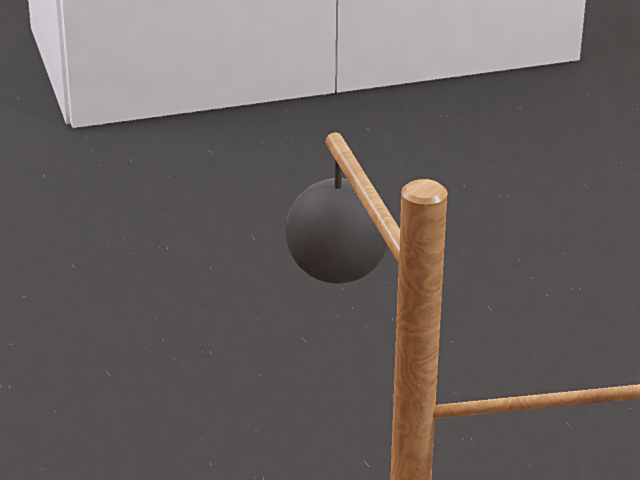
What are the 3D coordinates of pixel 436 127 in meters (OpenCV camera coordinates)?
(0.108, -0.104, 1.558)

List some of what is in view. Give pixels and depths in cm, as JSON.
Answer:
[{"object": "ball", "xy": [333, 234], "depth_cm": 85.8}]

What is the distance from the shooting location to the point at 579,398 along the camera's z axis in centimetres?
78.0

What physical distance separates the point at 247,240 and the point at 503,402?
0.622m

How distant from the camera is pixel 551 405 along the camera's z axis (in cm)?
78.5

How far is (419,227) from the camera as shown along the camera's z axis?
0.740 meters

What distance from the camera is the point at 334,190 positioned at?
0.867m

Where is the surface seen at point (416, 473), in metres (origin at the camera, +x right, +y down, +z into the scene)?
(0.047, 0.113, 0.815)

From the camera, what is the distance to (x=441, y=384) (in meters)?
1.228

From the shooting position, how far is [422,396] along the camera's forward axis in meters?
0.791

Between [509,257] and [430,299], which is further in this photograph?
[509,257]

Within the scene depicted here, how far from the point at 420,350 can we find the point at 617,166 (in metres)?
0.765

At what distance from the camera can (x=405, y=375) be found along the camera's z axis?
0.785 meters

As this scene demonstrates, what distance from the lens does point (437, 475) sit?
1143mm

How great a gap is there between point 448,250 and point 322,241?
0.531 m

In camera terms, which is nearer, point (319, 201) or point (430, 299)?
point (430, 299)

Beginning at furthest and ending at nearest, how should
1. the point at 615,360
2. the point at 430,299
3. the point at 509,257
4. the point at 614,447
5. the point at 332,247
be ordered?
the point at 509,257 → the point at 615,360 → the point at 614,447 → the point at 332,247 → the point at 430,299

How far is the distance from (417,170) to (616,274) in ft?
0.735
